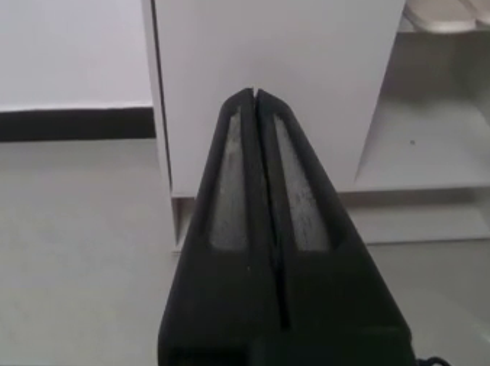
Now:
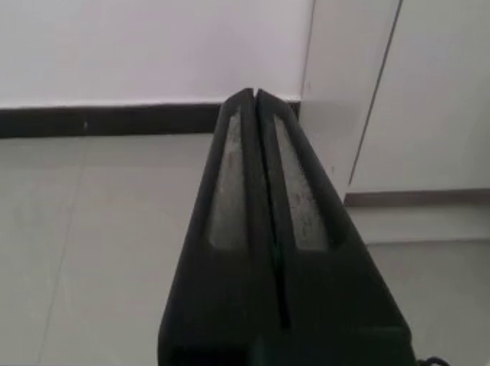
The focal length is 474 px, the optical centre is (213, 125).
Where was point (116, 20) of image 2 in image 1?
out of view
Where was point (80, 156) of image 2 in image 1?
out of view
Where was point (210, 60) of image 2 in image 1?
[68, 65]
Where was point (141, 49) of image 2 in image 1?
out of view
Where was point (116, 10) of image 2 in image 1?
out of view
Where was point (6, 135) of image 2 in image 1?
out of view
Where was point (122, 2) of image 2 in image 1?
out of view
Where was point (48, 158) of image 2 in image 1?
out of view
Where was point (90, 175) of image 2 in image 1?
out of view
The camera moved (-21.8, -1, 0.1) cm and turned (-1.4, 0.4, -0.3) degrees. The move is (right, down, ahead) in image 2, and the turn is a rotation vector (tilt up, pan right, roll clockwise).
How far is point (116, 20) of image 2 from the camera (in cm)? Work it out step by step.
Same point in image 1: out of view, so can't triangulate
Estimated depth ≈ 65.5 cm
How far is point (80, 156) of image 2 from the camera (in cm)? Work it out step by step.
Same point in image 1: out of view, so can't triangulate
Estimated depth ≈ 74.8 cm
